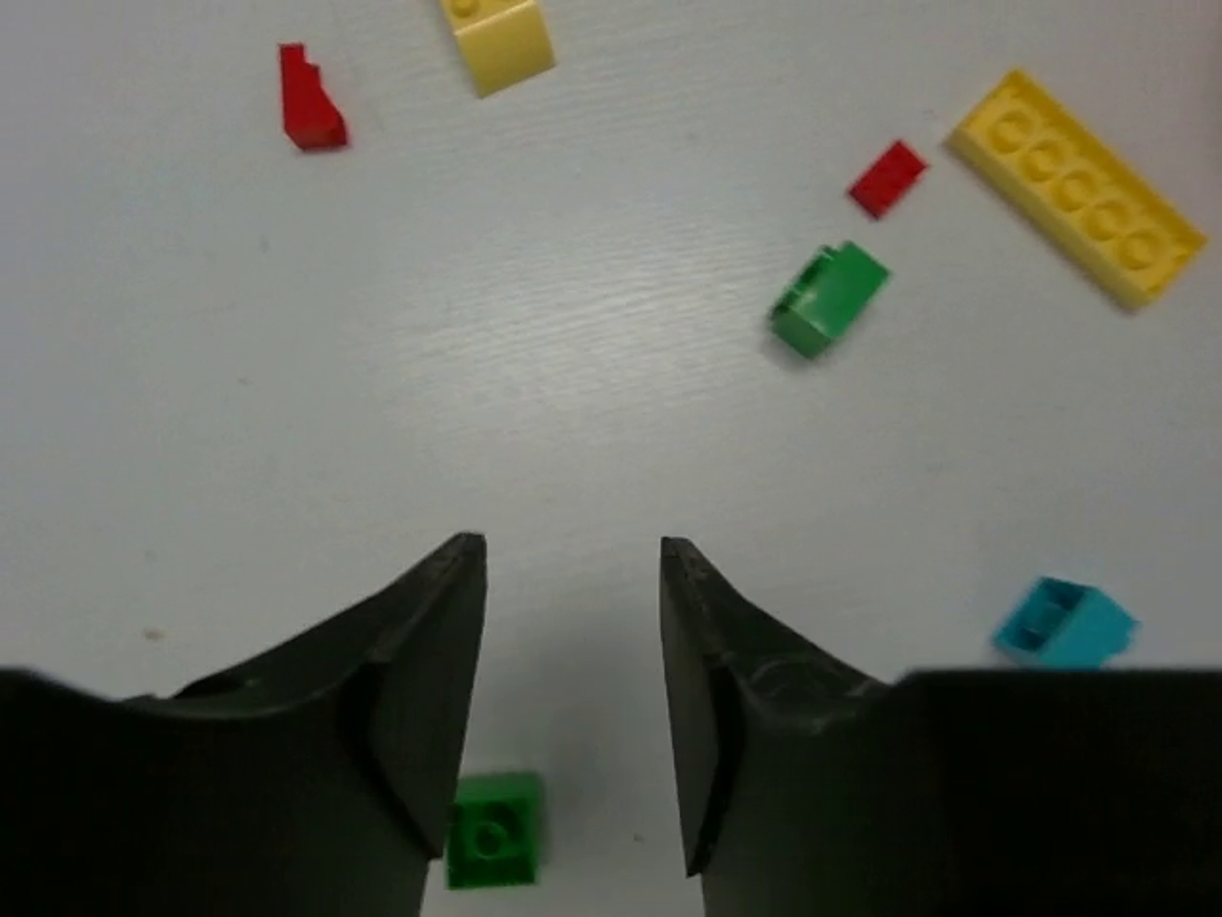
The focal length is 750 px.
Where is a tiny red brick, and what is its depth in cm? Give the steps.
Pixel: (898, 170)
Edge pixels: (861, 206), (914, 154)
Apparent size = sqrt((914 - 861)^2 + (206 - 154)^2) = 74 px
Physical size: about 2.6 cm
Depth = focal length * physical size / apparent size = 750 * 2.6 / 74 = 26.4 cm
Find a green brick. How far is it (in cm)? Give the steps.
Pixel: (833, 287)
Edge pixels: (790, 344), (863, 250)
Apparent size = sqrt((863 - 790)^2 + (344 - 250)^2) = 119 px
Physical size: about 3.9 cm
Depth = focal length * physical size / apparent size = 750 * 3.9 / 119 = 24.6 cm
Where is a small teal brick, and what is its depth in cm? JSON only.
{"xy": [1066, 625], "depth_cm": 24.6}
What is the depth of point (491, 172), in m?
0.283
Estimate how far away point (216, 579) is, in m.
0.281
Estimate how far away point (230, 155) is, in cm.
28.4
